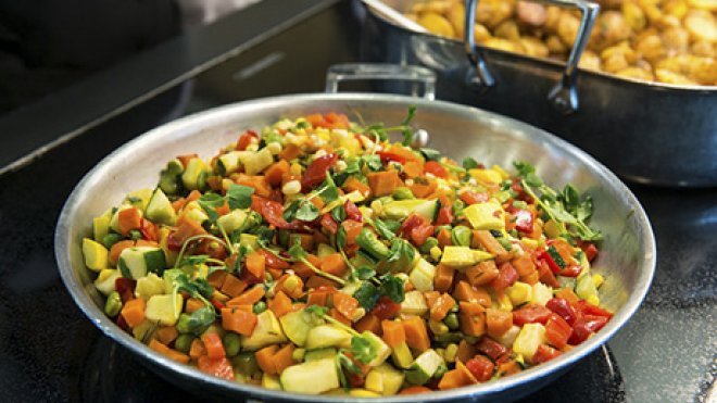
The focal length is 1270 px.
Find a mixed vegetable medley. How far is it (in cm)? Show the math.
Pixel: (351, 265)
Opposite edges: (86, 252), (599, 278)
Apparent span = √((599 - 86)² + (278 - 252)²) = 514 px
Physical span ≈ 29.1 cm
Distance from the camera = focal length · physical span / apparent span = 1270 · 29.1 / 514 = 71.9 cm
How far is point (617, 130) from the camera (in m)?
0.93
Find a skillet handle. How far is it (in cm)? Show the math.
Pixel: (381, 75)
Opposite edges: (326, 73), (435, 79)
Apparent span = √((435 - 326)² + (79 - 73)²) = 109 px
Physical span ≈ 8.3 cm
Distance from the camera = focal length · physical span / apparent span = 1270 · 8.3 / 109 = 96.7 cm
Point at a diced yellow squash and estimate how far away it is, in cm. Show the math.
Pixel: (486, 215)
Opposite edges: (463, 211), (504, 219)
Apparent span = √((504 - 463)² + (219 - 211)²) = 42 px
Physical span ≈ 2.5 cm
Distance from the camera = focal length · physical span / apparent span = 1270 · 2.5 / 42 = 75.6 cm
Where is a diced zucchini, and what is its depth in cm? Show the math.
Pixel: (311, 377)
Opposite edges: (281, 380), (338, 374)
Apparent span = √((338 - 281)² + (380 - 374)²) = 57 px
Physical span ≈ 2.9 cm
Distance from the camera = focal length · physical span / apparent span = 1270 · 2.9 / 57 = 64.6 cm
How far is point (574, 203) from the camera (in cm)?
83.2
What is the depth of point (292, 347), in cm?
68.0
